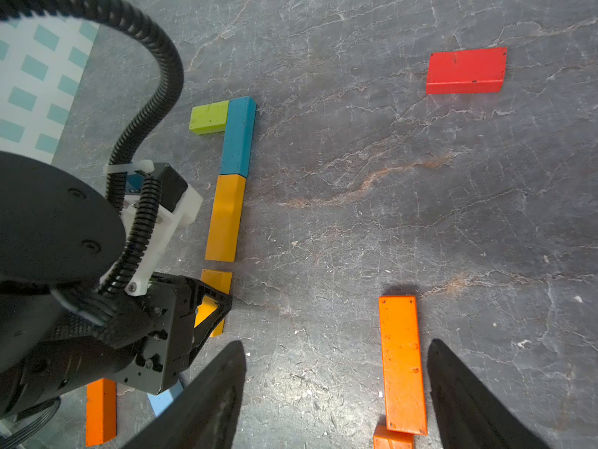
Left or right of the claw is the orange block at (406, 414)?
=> right
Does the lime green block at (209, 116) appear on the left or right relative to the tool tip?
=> left
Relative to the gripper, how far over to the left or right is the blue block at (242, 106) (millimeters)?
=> 115 millimeters to the left
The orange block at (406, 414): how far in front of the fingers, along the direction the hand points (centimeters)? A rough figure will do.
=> about 4 centimeters
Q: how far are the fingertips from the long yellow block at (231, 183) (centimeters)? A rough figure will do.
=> about 24 centimeters
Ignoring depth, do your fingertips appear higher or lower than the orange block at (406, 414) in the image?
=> higher
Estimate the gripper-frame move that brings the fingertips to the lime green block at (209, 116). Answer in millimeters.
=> 162 millimeters to the left; 54 millimeters up; 269 millimeters forward
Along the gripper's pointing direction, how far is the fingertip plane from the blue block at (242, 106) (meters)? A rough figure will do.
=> about 0.26 meters
